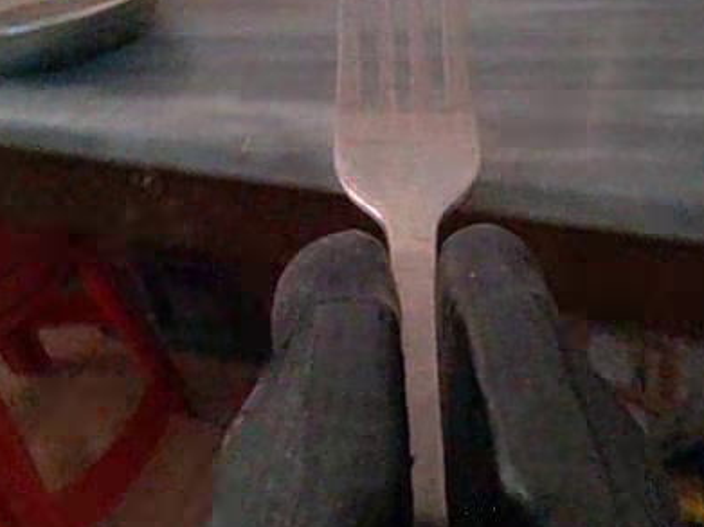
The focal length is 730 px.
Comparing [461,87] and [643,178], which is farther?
[643,178]

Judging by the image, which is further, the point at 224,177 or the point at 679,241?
the point at 224,177

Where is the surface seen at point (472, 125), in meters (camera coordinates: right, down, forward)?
(0.020, -0.024, 0.123)

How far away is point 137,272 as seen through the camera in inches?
39.87

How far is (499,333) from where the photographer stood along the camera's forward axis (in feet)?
0.235

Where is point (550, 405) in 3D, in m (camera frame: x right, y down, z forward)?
(0.017, 0.012, 0.063)

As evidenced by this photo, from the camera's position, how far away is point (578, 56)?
312 millimetres

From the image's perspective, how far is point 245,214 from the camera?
296 millimetres

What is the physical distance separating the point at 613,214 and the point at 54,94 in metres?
0.240

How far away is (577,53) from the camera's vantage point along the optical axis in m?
0.315

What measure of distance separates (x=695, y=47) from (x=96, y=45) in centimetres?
27.2

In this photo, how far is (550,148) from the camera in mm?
260

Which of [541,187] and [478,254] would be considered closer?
[478,254]

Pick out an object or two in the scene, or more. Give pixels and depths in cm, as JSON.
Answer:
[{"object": "metal fork", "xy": [406, 108], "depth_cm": 12.8}]

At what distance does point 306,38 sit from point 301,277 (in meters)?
0.272

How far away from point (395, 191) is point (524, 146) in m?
0.161

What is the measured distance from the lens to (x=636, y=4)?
0.353 m

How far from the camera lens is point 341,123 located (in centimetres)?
12.6
